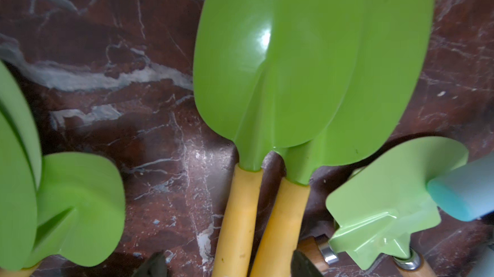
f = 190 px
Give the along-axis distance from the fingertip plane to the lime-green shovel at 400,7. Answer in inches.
1.3
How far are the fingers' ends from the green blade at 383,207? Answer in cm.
11.8
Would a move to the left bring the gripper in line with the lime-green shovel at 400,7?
No
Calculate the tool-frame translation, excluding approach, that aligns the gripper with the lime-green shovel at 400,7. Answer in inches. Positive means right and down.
2.8, -4.1
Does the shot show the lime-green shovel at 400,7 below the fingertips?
No
